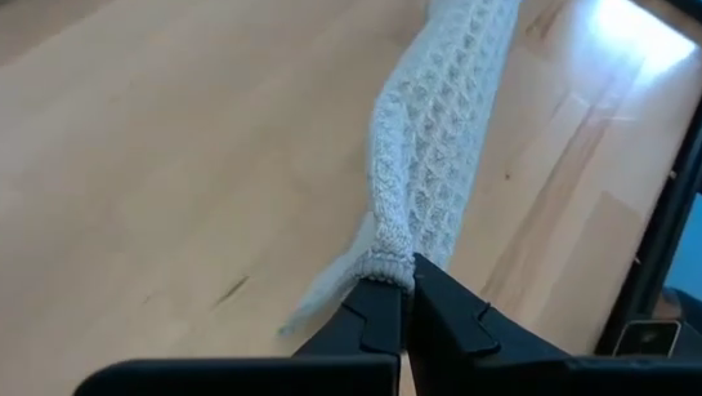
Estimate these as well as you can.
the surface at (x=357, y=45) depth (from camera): 37.7 cm
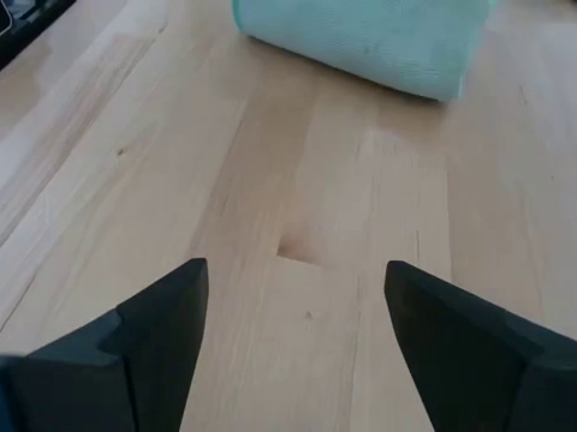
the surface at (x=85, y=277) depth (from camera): 19.1 cm
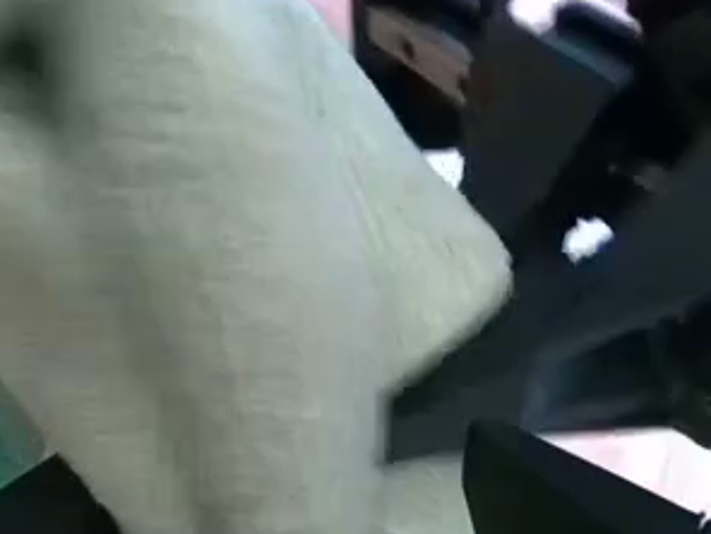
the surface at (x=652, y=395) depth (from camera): 14.5 cm
